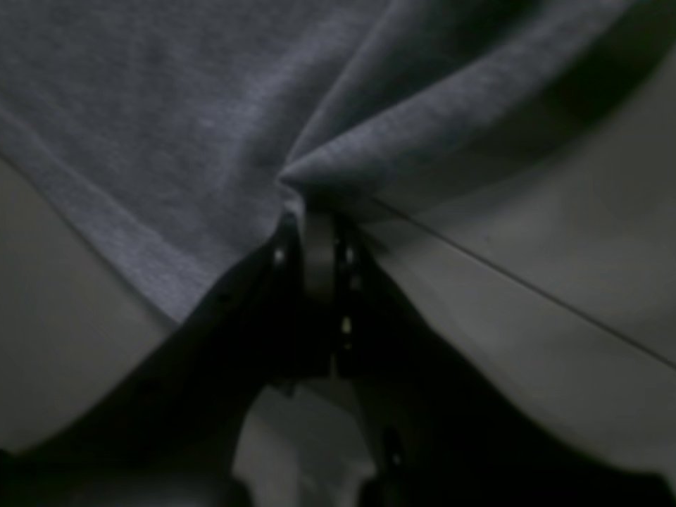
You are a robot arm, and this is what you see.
Q1. Find the depth of the surface at (577, 267).
A1. Its depth is about 3.4 inches.

Q2. Quick one: depth of the surface at (64, 177)?
A2. 5.1 inches, roughly.

Q3. Is the distance from the camera to the surface at (543, 278) smaller than the distance from the camera to the surface at (84, 360)?
A3. Yep.

